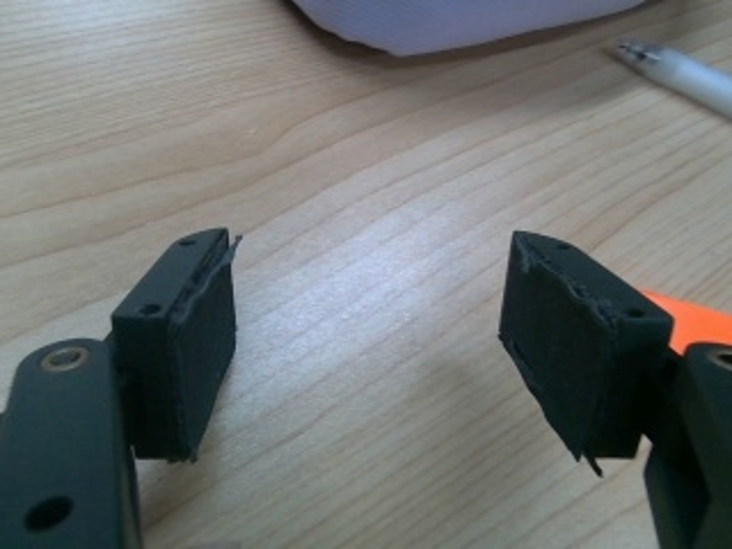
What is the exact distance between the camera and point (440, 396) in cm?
11.0

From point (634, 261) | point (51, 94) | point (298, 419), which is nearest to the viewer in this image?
point (298, 419)

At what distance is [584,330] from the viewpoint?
79 mm

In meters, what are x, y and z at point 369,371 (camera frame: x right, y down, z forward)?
(0.001, 0.021, 0.109)

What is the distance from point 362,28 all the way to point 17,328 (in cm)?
11.8

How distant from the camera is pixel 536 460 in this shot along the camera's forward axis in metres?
0.109

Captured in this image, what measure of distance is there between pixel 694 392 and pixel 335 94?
4.69 inches

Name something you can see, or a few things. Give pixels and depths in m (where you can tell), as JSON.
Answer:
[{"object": "orange highlighter", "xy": [723, 332]}, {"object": "silver pen", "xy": [723, 94], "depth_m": 0.188}]

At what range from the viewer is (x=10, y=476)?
4.5 cm

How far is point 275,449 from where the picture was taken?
9.6cm

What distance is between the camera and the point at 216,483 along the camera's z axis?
0.090 m

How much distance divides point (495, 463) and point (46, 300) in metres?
0.099

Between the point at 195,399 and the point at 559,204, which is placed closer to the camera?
the point at 195,399

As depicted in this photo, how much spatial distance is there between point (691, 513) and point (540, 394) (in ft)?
0.097

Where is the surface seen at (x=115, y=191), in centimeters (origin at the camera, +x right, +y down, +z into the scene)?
(-5.9, -2.0, 11.4)

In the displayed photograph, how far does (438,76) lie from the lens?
16.5 centimetres

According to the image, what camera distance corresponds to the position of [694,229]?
0.159 meters

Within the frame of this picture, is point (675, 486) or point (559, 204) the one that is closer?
point (675, 486)
